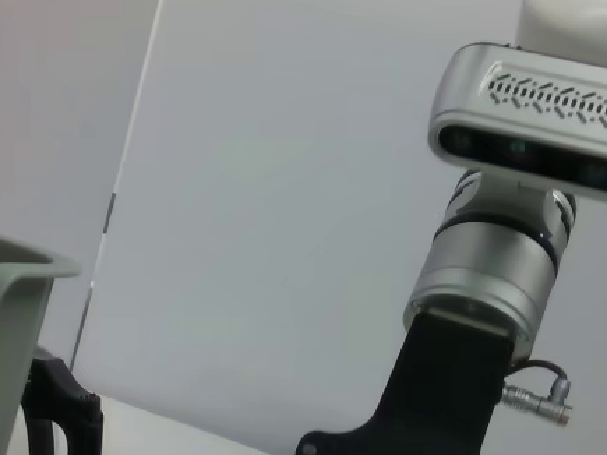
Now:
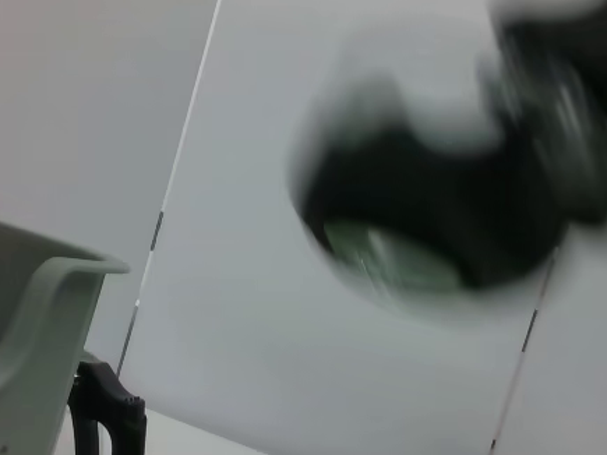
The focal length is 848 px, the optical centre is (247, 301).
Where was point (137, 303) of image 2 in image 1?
[91, 284]
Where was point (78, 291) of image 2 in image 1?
[26, 296]
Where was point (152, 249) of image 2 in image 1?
[105, 231]
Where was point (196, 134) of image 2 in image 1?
[147, 115]
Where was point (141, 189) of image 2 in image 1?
[92, 172]
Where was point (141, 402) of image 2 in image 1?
[97, 399]
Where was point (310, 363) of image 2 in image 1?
[269, 347]
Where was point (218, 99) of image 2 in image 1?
[169, 78]
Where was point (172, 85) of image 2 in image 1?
[121, 64]
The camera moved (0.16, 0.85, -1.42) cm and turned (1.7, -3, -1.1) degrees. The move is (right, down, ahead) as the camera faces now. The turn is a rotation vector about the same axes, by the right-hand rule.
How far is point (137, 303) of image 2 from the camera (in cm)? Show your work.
Match in image 1: (91, 284)
Lens distortion: small
With the camera's turn undone = (91, 284) rotated by (-1.7, 3, 1.1) degrees = (137, 307)
Parallax in y = 307 - 303 = 4 px, too small to triangulate
Estimated depth ~ 90.1 cm
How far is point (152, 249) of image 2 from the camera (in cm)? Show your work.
Match in image 1: (105, 231)
Lens distortion: small
With the camera's turn undone = (105, 231) rotated by (-1.7, 3, 1.1) degrees = (152, 254)
Parallax in y = 254 - 249 = 5 px, too small to triangulate
Estimated depth ~ 89.7 cm
